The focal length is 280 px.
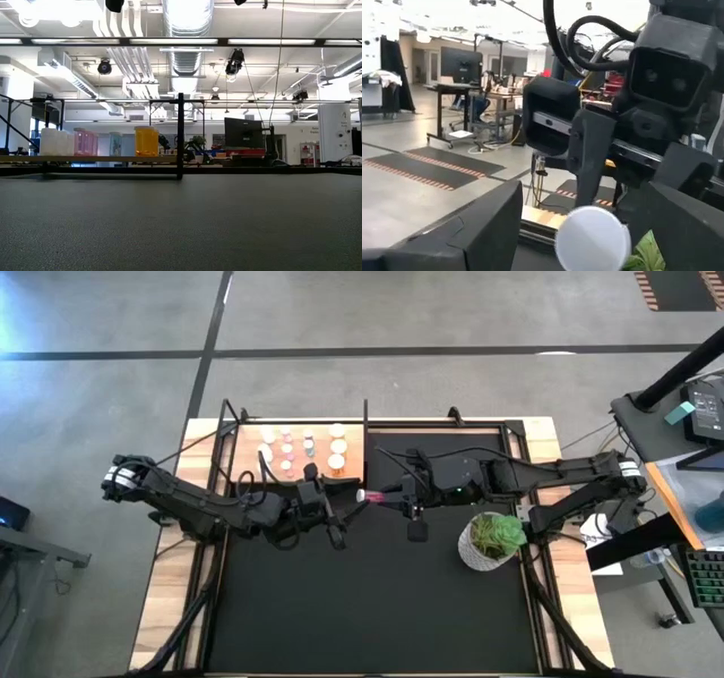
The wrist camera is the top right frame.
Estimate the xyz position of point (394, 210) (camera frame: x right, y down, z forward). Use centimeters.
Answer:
(-121.8, 62.1, 232.4)

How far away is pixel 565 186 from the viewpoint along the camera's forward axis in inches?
121.25

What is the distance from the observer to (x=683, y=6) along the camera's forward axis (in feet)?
0.622

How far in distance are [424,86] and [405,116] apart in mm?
713

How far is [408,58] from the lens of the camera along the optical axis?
548.6 cm

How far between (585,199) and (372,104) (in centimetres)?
604.2

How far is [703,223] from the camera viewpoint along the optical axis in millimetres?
67

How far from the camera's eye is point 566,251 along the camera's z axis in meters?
0.088

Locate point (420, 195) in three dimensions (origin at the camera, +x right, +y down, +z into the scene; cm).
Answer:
(-113.2, 55.9, 262.5)

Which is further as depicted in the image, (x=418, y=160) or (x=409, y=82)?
(x=409, y=82)

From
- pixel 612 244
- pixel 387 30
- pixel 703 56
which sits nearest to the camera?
pixel 612 244

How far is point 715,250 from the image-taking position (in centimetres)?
6.3

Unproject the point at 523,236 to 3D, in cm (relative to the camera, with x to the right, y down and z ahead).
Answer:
(-4.6, 24.1, 65.6)

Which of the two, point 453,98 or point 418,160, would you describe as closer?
point 418,160

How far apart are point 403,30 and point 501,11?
192.4 cm

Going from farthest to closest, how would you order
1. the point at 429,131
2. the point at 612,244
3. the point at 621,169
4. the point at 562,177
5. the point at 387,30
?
the point at 387,30 > the point at 429,131 > the point at 562,177 > the point at 621,169 > the point at 612,244

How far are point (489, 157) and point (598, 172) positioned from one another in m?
3.760

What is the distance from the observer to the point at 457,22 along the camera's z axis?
5318mm

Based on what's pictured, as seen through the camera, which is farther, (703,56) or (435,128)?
(435,128)

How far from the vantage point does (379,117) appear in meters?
5.466

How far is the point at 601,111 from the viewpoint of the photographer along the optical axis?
0.597 ft

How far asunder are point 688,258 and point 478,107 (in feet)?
15.337

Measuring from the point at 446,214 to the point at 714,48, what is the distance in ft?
8.042
